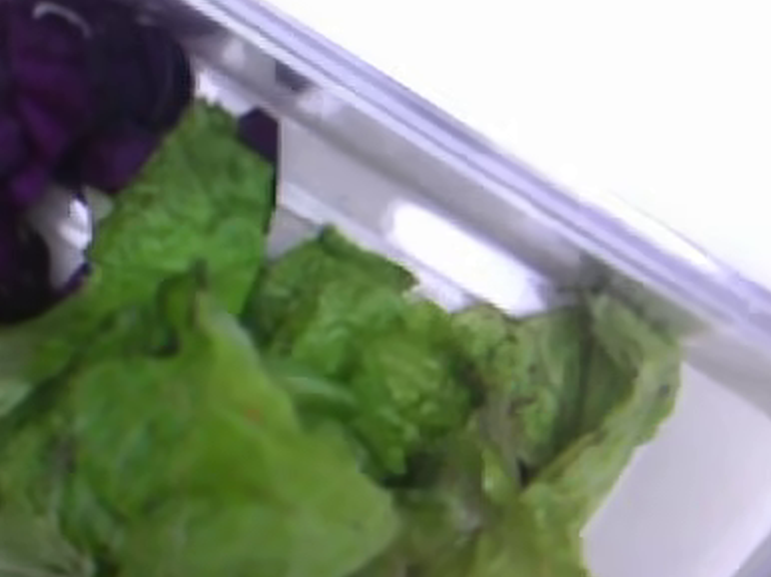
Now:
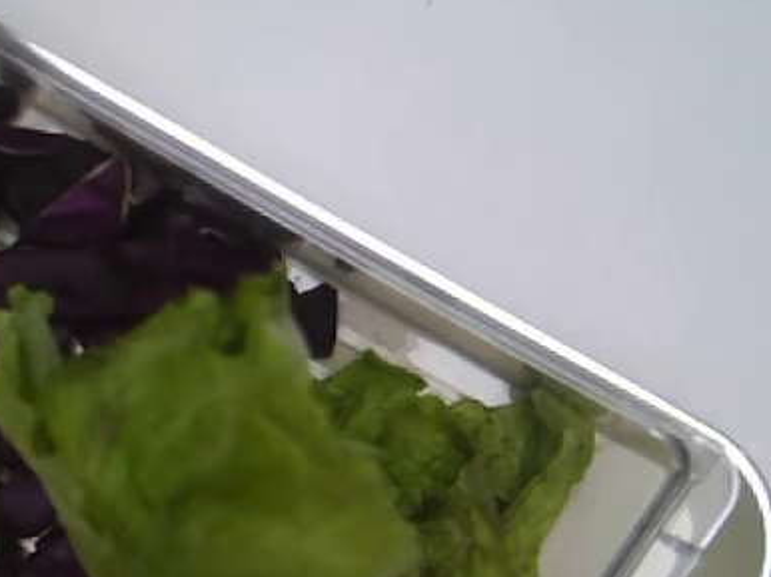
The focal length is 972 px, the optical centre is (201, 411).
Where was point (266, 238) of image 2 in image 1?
[161, 27]
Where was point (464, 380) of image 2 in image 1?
[476, 273]
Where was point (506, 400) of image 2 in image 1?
[539, 304]
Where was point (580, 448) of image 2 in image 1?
[661, 392]
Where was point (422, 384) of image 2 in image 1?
[410, 279]
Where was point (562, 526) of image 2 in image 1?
[610, 493]
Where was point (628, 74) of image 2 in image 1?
out of view
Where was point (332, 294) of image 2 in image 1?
[271, 128]
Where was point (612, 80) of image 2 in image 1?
out of view
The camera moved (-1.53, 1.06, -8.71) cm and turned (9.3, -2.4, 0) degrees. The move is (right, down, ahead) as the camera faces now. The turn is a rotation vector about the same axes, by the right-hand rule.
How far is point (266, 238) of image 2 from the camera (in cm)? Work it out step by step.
Same point in image 1: (161, 27)
Lens distortion: small
Corrected for the turn = (161, 27) rotated by (-9.3, 2.4, 0) degrees = (203, 200)
Shift in x = 203 − 266 = -63 px
Pixels from centre = 203 − 201 = 2 px
Depth = (focal length × move right − pixels from centre × move ahead) ÷ shift = (972 × (-1.53) − 2 × (-8.71)) ÷ (-63) = (-1487.16 − (-17.42)) ÷ (-63) = -1469.74 ÷ (-63) = 23.3 cm
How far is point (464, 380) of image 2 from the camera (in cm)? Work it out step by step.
Same point in image 1: (476, 273)
Lens distortion: small
Corrected for the turn = (476, 273) rotated by (-9.3, 2.4, 0) degrees = (518, 431)
Shift in x = 518 − 464 = 54 px
Pixels from centre = 518 − 201 = 317 px
Depth = (focal length × move right − pixels from centre × move ahead) ÷ shift = (972 × (-1.53) − 317 × (-8.71)) ÷ 54 = (-1487.16 − (-2761.07)) ÷ 54 = 1273.91 ÷ 54 = 23.6 cm
